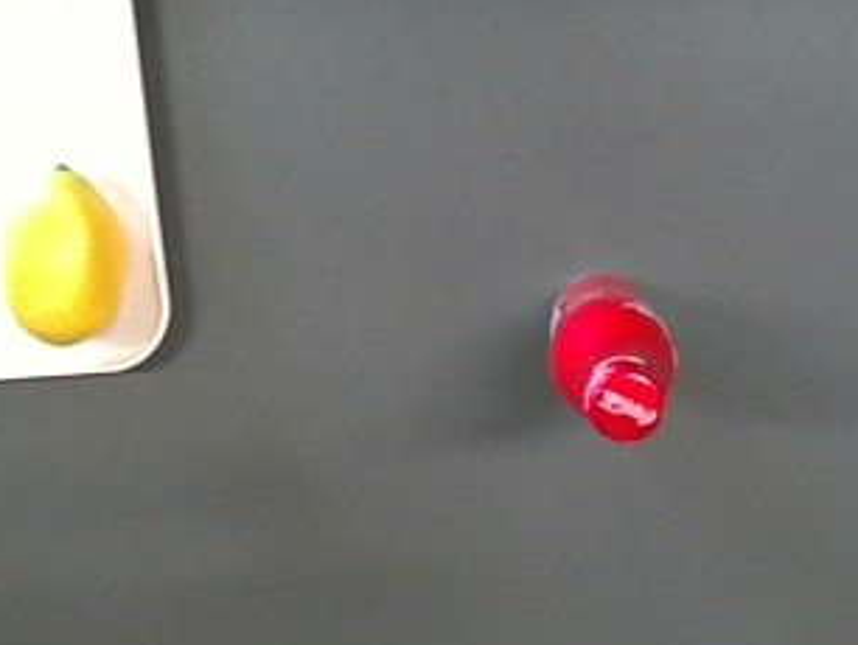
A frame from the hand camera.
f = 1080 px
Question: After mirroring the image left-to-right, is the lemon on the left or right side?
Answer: Right

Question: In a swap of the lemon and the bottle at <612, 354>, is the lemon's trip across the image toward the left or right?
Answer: Right

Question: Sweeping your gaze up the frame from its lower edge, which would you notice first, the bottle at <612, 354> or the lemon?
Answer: The bottle

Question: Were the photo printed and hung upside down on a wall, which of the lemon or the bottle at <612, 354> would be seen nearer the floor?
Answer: The lemon

